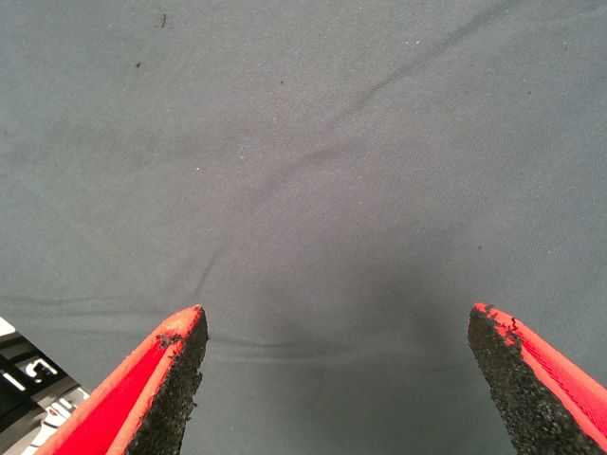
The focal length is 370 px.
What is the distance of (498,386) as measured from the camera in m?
0.083

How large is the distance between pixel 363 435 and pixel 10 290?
0.198 meters

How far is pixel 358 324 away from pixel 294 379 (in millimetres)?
43

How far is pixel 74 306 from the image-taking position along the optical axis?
0.188m

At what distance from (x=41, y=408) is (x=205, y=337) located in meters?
0.517

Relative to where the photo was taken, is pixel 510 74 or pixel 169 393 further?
pixel 510 74

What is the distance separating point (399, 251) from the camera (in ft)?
0.552

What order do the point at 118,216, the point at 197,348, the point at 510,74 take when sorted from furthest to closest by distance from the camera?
the point at 118,216 → the point at 510,74 → the point at 197,348

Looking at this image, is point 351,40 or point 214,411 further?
point 214,411

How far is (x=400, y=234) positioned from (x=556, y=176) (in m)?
0.071

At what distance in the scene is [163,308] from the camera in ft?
0.602

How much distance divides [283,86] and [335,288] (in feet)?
0.313

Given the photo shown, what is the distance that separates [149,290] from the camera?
18.3 cm

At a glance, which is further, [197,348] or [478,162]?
[478,162]

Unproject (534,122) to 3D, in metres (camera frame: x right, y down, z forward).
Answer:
(0.098, -0.048, 0.156)

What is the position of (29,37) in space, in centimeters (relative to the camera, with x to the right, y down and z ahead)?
(-13.2, -9.4, 17.2)

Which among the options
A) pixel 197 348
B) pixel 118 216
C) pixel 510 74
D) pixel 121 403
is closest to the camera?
pixel 121 403

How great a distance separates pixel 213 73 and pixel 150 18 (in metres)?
0.039

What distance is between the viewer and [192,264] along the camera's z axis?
0.587 feet

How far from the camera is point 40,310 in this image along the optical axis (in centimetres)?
19.0

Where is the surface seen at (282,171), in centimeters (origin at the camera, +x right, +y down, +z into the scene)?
(-1.1, -2.9, 16.9)

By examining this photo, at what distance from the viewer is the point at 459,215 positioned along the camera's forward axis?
16.4 cm

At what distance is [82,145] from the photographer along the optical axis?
6.93 inches
